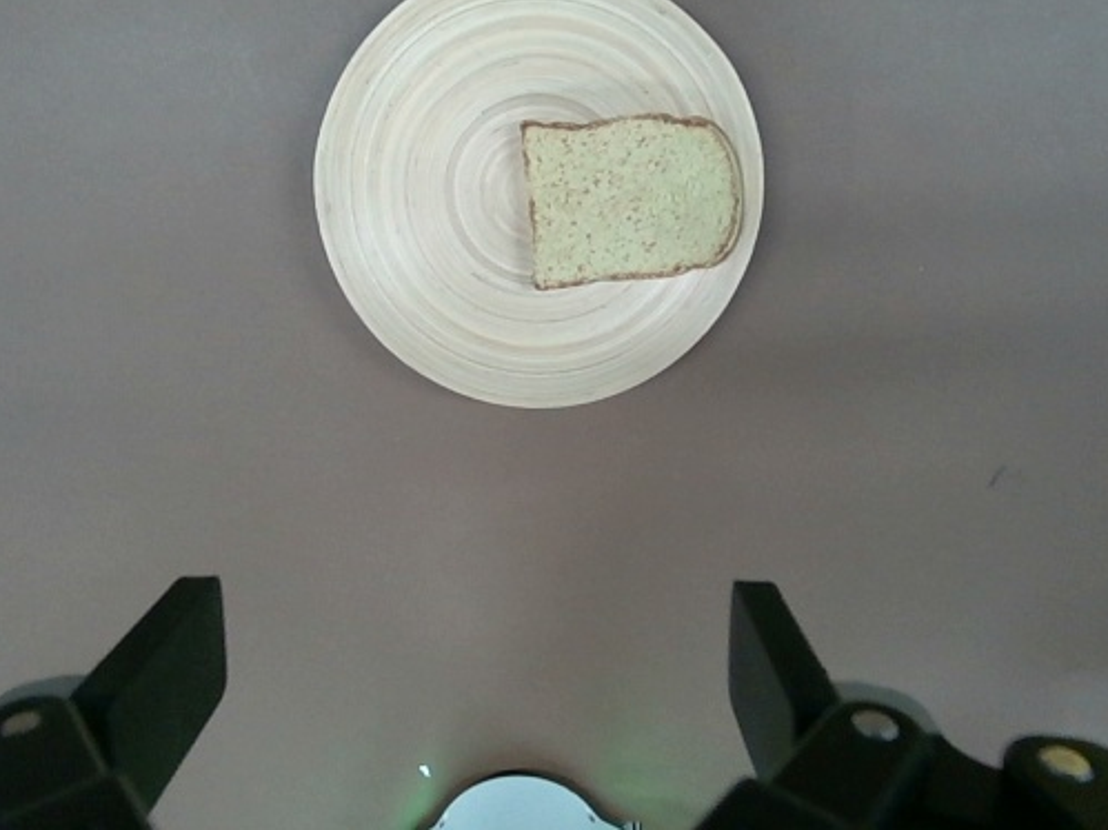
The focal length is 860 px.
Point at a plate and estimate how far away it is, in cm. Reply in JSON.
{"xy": [507, 43], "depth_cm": 57.7}
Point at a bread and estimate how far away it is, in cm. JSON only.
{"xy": [636, 196], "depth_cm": 58.2}
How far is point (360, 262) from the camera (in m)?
0.599
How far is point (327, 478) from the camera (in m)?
0.667
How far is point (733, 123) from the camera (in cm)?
56.8
